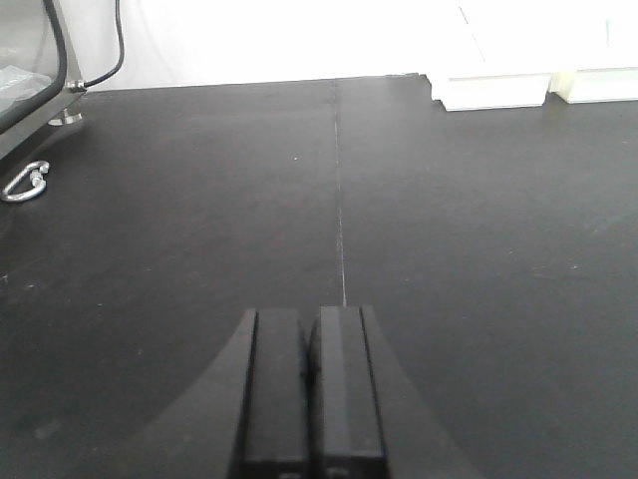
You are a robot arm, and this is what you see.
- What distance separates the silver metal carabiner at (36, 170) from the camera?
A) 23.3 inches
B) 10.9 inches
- A
